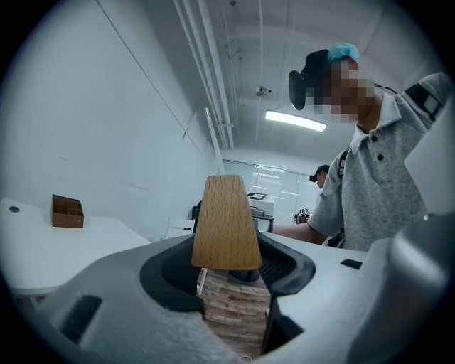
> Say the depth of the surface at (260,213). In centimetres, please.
around 19.4 centimetres
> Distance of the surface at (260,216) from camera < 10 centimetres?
no
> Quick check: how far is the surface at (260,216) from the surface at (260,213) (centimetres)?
around 0.6 centimetres
